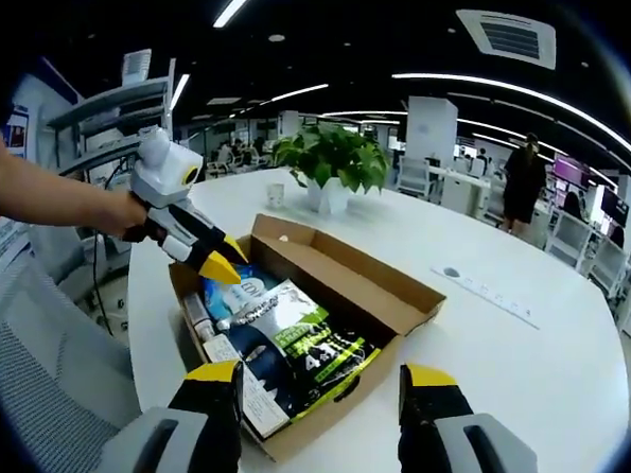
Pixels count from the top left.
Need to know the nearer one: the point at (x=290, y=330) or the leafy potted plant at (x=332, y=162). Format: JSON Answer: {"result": "point at (x=290, y=330)"}
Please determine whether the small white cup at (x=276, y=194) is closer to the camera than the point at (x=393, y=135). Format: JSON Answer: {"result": true}
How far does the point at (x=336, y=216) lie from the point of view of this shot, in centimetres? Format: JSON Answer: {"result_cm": 72.7}
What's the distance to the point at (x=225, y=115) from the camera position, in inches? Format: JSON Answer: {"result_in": 218.5}
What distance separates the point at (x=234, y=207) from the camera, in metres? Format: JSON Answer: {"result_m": 0.839}
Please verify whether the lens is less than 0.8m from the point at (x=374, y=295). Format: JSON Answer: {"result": true}
